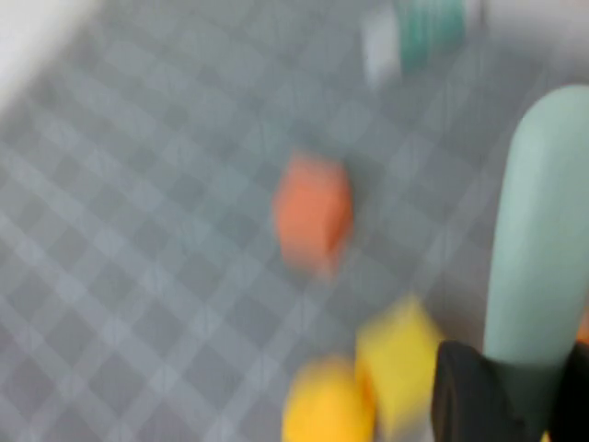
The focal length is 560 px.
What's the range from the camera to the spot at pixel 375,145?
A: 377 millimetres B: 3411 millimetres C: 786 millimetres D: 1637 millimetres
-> A
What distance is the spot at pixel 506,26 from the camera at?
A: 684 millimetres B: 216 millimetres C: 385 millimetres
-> C
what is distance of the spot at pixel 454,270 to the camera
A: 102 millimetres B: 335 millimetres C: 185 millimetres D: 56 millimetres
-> B
